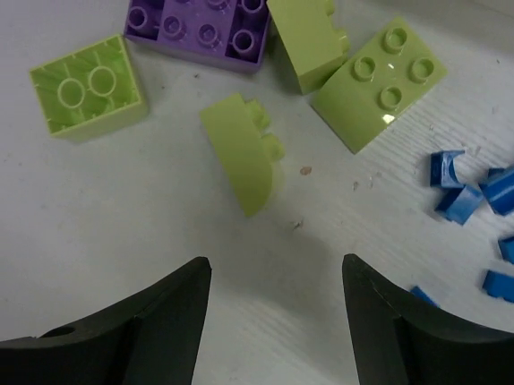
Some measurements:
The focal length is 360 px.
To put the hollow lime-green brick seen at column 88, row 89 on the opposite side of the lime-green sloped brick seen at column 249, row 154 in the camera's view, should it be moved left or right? right
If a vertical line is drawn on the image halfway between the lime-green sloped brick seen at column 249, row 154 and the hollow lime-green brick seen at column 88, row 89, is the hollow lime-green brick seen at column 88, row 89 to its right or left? left
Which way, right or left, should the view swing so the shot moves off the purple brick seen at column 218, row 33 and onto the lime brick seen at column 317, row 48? right
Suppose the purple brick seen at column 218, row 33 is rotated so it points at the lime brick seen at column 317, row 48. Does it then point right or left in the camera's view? right
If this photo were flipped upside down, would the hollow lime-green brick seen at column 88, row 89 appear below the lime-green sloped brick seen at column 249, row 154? yes
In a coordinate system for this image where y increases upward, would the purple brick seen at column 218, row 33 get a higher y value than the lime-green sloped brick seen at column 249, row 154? yes
